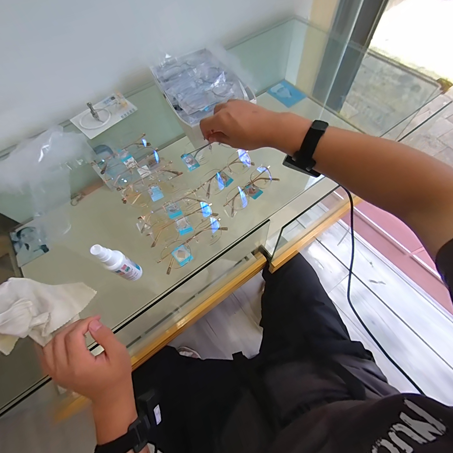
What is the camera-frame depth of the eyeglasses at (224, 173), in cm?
46.0
